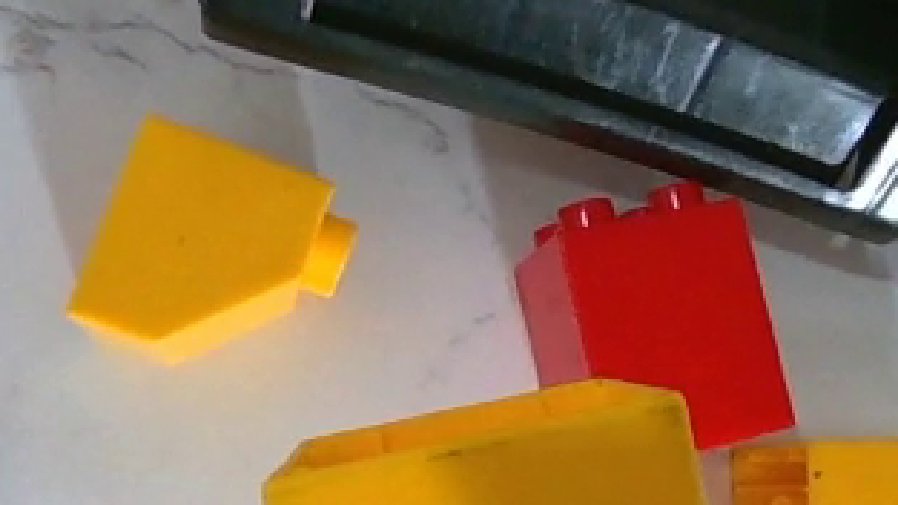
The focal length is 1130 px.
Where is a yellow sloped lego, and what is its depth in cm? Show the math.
Position in the image: (199, 242)
Endpoints: (104, 213), (315, 295)
Apparent size = sqrt((315 - 104)^2 + (295 - 213)^2) = 226 px
Physical size: about 3.2 cm
Depth = focal length * physical size / apparent size = 1130 * 3.2 / 226 = 16.0 cm
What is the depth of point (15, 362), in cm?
18.2
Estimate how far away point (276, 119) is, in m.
0.20
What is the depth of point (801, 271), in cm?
21.8
